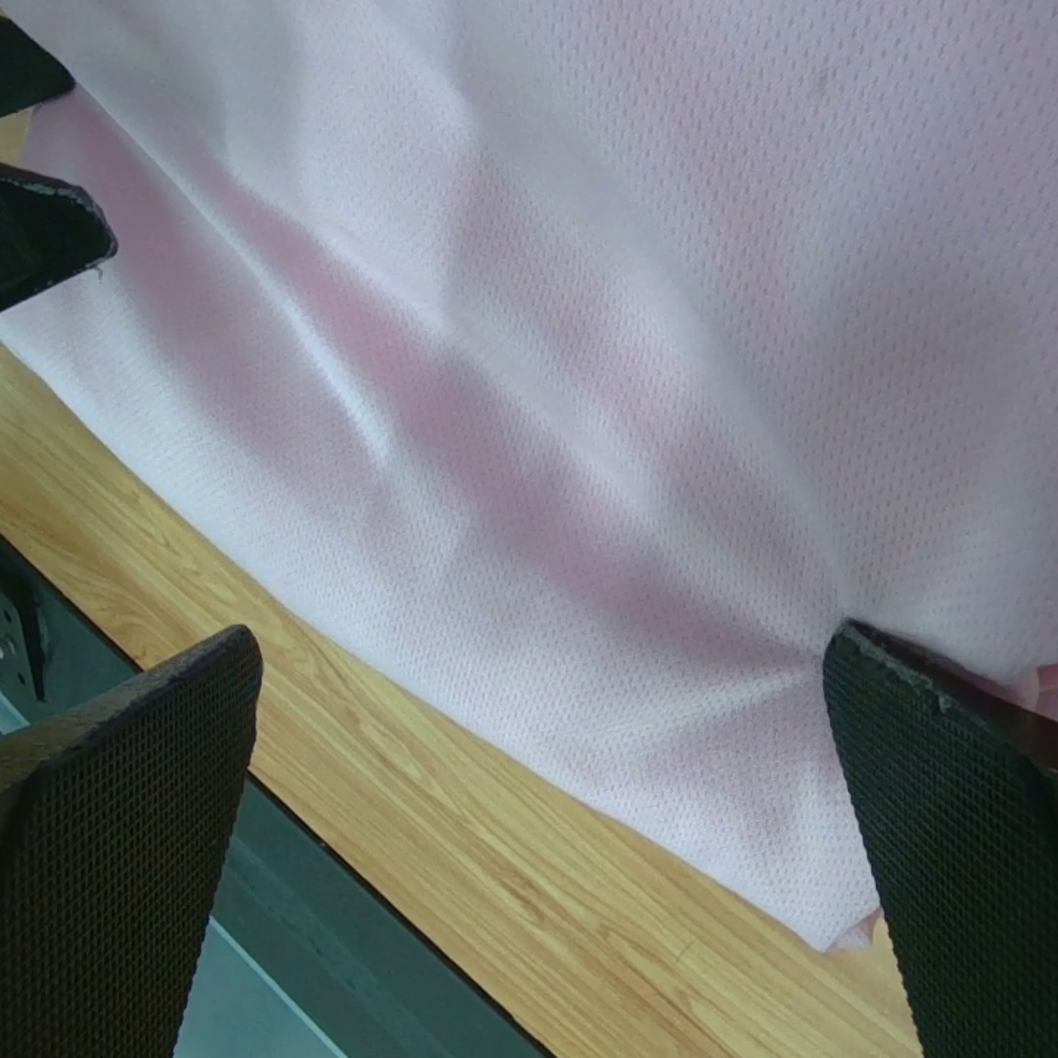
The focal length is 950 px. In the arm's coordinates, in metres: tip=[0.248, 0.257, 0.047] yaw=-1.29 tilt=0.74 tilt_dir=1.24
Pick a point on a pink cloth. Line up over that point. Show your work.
Pink cloth: at (772, 287)
Going straight down, the gripper lands at: (619, 582)
Offset right in the image ≈ 0.023 m
Offset up in the image ≈ 0.053 m
Image right, in the arm's axes = (cos(yaw), sin(yaw)) = (cos(-1.29), sin(-1.29)) = (0.277, -0.961)
Image up, in the arm's axes = (-sin(yaw), cos(yaw)) = (0.961, 0.277)
Move = offset right × image right + offset up × image up = 0.023 × (0.277, -0.961) + 0.053 × (0.961, 0.277) = (0.057, -0.007) m
Goal = tip + move = (0.248, 0.257) + (0.057, -0.007) = (0.305, 0.250) m
Length of the move = √(0.057² + (-0.007)²) = 0.057 m
Already lined up (within 0.02 m)? 0.057 ≥ 0.02, so no
